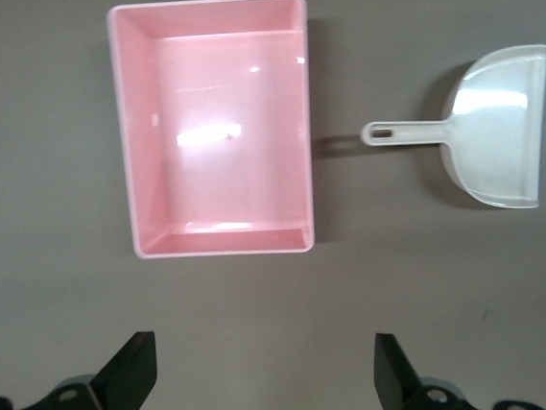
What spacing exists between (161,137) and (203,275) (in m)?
0.227

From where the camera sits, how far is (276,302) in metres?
0.606

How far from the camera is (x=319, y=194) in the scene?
580 mm

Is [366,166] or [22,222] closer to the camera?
[366,166]

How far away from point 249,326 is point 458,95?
0.484 metres

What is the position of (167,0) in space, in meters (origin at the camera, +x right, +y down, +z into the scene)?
(-0.155, -0.302, 0.560)

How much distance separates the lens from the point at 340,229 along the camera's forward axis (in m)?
0.585

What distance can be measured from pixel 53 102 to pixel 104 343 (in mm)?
398

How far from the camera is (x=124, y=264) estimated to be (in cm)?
61.3

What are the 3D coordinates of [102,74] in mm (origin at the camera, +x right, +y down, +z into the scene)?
(-259, -198, 579)

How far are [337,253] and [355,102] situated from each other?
0.770 ft

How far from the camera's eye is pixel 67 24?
1.880 ft

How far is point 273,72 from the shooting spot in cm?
56.3

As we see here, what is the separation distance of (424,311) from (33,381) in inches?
26.69

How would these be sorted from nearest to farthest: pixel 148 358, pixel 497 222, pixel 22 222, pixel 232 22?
pixel 148 358
pixel 232 22
pixel 497 222
pixel 22 222

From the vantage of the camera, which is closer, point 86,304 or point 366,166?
point 366,166

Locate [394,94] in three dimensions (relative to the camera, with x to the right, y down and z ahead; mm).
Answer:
(184, -166, 556)

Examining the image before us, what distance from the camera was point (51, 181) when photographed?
0.604 m

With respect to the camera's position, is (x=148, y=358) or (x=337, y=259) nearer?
(x=148, y=358)

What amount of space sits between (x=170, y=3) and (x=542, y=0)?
523 millimetres

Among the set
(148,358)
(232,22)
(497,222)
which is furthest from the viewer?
(497,222)

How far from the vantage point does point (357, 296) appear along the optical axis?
1.956 ft

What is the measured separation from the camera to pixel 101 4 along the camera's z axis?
566mm
